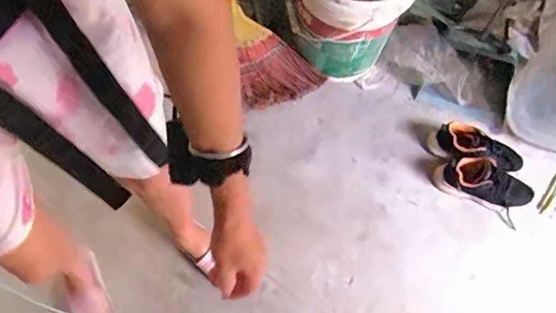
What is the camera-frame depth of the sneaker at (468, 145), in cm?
123.5
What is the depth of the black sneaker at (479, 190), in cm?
119.3
